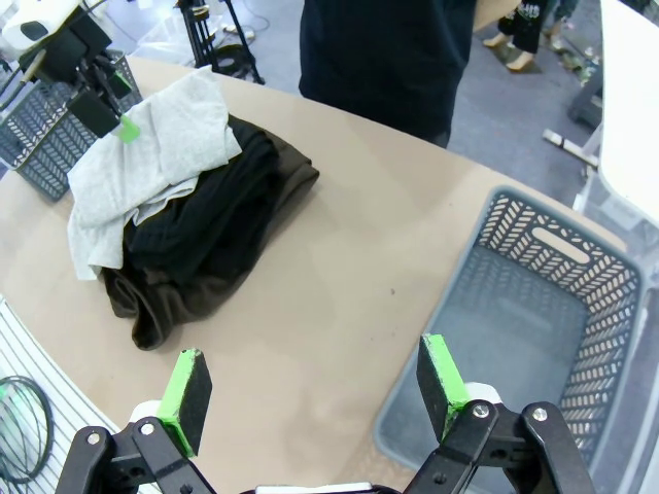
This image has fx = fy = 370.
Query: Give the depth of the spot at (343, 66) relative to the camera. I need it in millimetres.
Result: Approx. 617 mm
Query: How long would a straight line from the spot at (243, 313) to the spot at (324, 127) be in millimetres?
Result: Approx. 326 mm
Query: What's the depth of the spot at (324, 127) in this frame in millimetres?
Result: Approx. 591 mm
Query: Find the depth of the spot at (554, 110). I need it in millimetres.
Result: Approx. 1785 mm
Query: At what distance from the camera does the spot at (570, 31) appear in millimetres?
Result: Approx. 2188 mm
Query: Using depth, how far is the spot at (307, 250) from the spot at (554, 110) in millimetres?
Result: Approx. 2031 mm
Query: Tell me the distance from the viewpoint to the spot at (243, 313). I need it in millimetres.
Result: Approx. 468 mm
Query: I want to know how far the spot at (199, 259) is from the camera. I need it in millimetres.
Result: Approx. 400 mm
